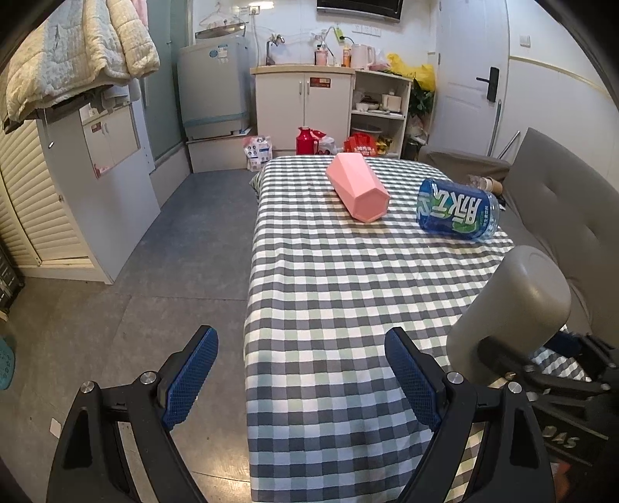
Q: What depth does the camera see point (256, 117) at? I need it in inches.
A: It's roughly 63.9 in from the lens.
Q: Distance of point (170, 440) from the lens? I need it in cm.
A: 4.5 cm, roughly.
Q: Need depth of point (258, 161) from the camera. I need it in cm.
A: 163.7 cm from the camera.
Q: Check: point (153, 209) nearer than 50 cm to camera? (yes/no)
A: No.
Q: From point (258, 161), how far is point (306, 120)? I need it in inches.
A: I'd say 19.1 in.
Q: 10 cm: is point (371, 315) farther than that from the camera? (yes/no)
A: Yes.
